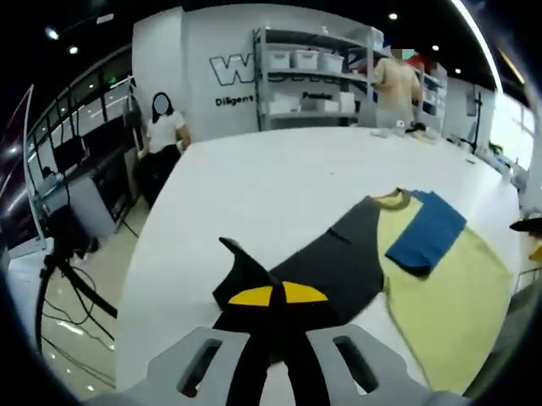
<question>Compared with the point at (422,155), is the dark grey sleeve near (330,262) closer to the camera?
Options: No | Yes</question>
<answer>Yes</answer>
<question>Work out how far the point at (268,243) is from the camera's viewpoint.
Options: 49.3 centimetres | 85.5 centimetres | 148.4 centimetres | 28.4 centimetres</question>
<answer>28.4 centimetres</answer>
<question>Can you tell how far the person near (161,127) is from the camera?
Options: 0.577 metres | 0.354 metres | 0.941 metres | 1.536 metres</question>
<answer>1.536 metres</answer>
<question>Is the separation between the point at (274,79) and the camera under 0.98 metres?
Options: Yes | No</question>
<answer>No</answer>
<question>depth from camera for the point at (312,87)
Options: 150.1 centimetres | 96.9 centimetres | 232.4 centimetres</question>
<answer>232.4 centimetres</answer>
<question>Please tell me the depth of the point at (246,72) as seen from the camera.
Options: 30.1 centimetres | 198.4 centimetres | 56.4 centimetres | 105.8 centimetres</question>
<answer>198.4 centimetres</answer>
